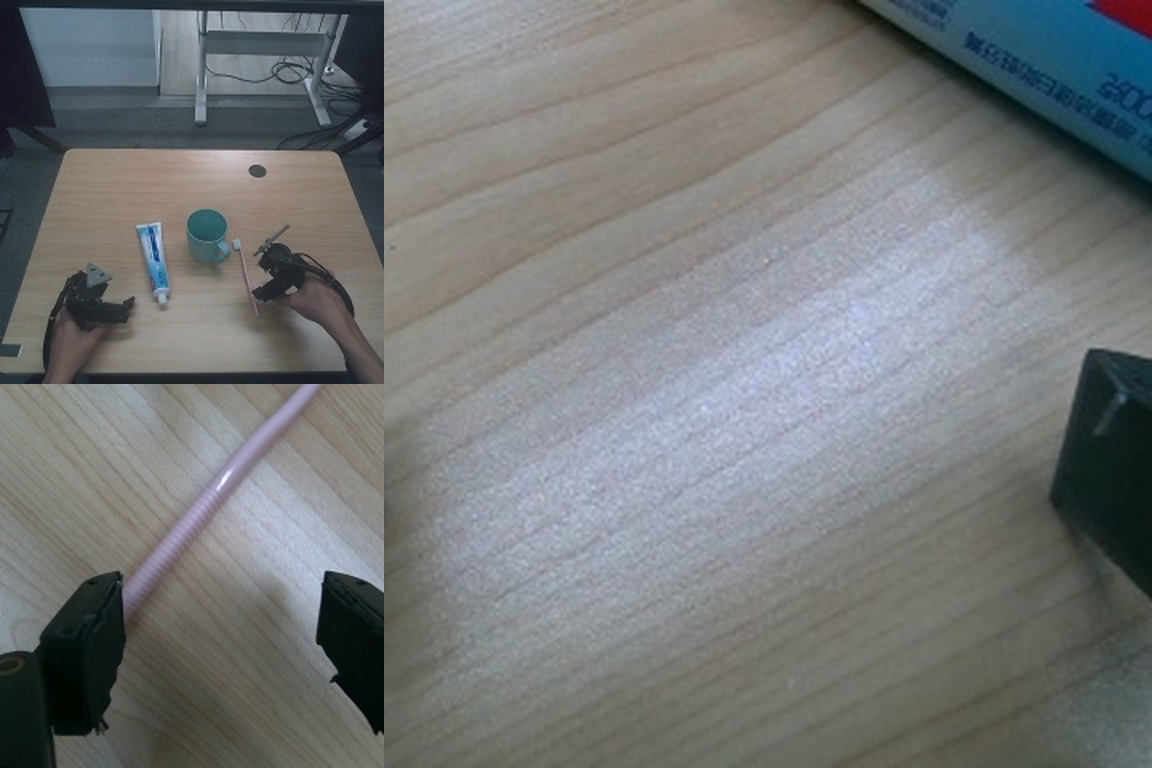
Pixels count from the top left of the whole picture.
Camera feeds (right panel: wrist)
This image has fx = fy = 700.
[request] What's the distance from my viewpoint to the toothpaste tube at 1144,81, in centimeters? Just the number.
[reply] 10.9
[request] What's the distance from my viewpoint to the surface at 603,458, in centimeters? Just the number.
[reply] 9.7
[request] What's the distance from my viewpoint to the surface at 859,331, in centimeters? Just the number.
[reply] 11.1
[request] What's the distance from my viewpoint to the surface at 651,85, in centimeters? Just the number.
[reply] 12.5
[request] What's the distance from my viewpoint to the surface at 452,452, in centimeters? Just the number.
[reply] 9.4
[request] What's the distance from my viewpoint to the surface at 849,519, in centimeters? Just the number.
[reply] 9.9
